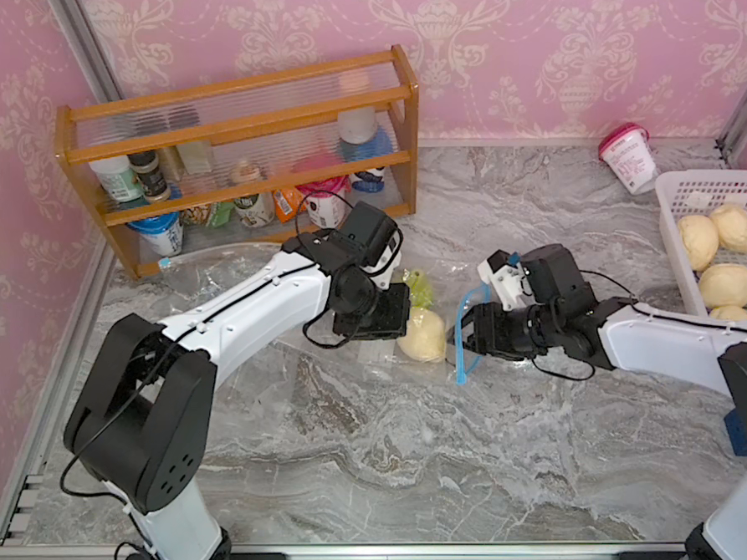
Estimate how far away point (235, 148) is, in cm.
101.7
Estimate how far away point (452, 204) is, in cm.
113.9
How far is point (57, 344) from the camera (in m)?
1.004
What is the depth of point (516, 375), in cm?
92.4
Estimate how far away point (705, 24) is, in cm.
104.9
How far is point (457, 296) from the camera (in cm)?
92.7
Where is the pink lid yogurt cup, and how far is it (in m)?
(627, 150), 1.126 m
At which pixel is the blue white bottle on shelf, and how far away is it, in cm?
(362, 137), 101.7 cm
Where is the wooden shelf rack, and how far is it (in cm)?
(176, 171), 95.4 cm
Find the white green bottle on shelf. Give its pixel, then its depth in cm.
(116, 175), 89.9 cm
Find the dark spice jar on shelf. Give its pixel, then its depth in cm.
(148, 167), 89.1 cm
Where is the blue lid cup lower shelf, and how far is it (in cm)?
(162, 236), 98.8 cm
